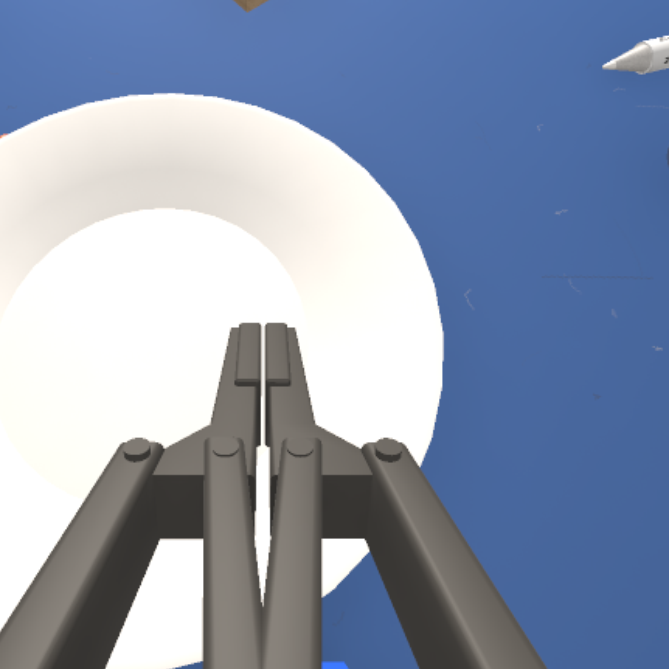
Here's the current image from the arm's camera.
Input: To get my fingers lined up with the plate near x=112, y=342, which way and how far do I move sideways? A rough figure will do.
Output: For the plate near x=112, y=342: 5 cm left.
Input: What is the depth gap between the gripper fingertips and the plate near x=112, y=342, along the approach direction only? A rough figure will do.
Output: The plate near x=112, y=342 is 5 cm ahead.
